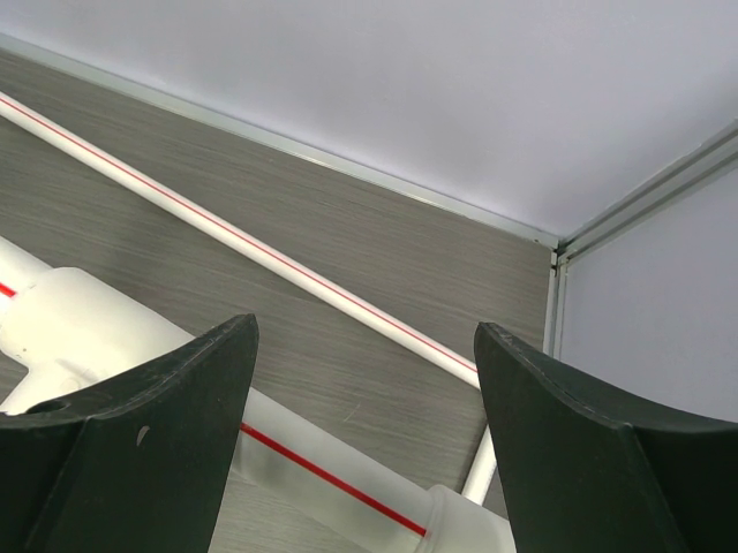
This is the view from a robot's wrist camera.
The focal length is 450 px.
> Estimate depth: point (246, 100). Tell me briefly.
24.3 in, roughly.
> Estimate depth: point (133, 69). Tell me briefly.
It's about 24.0 in away.
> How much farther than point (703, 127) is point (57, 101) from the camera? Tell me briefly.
3.7 in more distance.
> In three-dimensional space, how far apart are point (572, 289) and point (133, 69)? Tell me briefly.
Somewhere around 27.4 in.
